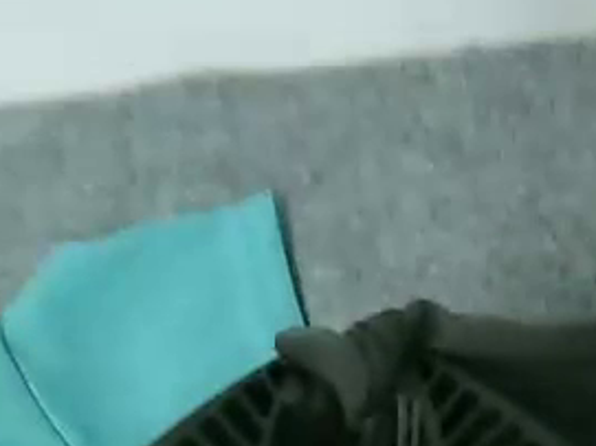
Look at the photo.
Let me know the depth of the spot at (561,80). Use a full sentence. The distance from the camera to the spot at (561,80) comes out to 325 millimeters.
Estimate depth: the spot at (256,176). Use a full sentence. The estimated depth of the spot at (256,176) from the camera is 331 millimeters.
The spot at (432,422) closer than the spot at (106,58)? yep
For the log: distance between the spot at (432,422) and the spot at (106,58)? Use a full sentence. Going straight from the spot at (432,422) to the spot at (106,58) covers 272 millimeters.
